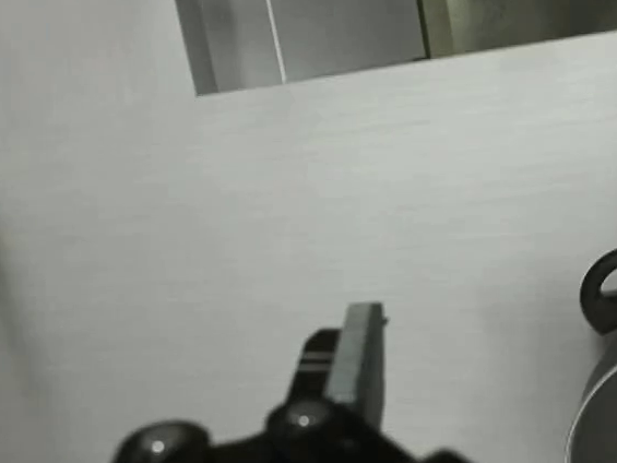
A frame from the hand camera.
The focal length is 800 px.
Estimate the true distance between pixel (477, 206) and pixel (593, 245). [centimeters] It's about 10.1 cm.
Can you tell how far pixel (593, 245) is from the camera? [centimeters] It's 62.6 cm away.
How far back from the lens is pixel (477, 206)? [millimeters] Roughly 661 mm from the viewpoint.
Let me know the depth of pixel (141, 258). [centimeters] 83.3 cm from the camera.
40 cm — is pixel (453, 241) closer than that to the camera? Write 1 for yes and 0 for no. 0
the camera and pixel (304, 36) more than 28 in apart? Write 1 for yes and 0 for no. 1
